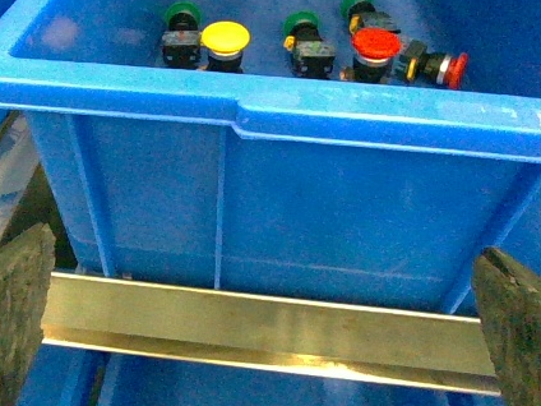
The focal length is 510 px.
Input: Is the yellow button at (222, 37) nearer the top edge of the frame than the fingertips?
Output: Yes.
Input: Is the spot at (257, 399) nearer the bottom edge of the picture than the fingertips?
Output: Yes.
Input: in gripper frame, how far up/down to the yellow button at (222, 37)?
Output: Move 7.8 cm down.
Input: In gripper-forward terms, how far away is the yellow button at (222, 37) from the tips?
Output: Something like 34.8 cm.
